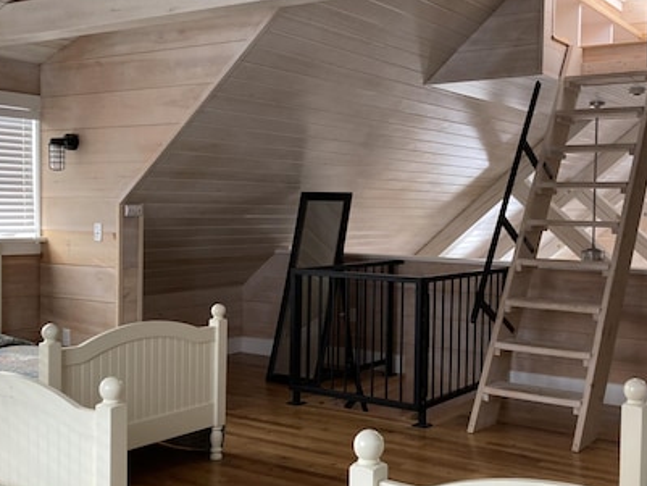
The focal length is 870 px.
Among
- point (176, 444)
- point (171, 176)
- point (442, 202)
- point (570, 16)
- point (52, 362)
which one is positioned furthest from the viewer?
point (442, 202)

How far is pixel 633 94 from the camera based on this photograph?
20.4ft

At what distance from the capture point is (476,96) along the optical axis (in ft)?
21.3

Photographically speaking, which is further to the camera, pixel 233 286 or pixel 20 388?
pixel 233 286

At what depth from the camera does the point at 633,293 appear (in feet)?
18.0

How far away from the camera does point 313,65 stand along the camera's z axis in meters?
5.14

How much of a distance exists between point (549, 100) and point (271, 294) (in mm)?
2775

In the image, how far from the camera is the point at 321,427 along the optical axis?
5104mm

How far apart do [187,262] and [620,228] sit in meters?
3.32

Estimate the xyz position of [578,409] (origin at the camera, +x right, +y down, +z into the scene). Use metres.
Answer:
(1.36, 0.89, 4.59)

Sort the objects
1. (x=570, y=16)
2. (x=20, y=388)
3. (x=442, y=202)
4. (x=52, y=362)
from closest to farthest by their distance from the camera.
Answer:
(x=20, y=388) → (x=52, y=362) → (x=570, y=16) → (x=442, y=202)

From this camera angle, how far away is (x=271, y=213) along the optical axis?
6.81 m

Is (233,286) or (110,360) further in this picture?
(233,286)

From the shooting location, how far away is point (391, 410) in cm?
551

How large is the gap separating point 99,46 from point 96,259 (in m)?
1.32

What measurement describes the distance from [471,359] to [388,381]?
66 cm

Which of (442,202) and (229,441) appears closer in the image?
(229,441)

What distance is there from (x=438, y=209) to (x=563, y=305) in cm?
387

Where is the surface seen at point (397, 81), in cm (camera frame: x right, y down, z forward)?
(50, -109, 588)

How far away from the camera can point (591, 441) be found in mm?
4661

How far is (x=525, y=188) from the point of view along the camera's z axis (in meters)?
8.79

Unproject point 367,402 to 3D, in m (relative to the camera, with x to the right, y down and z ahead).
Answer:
(0.27, 1.00, 5.44)

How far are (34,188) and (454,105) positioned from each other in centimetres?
308
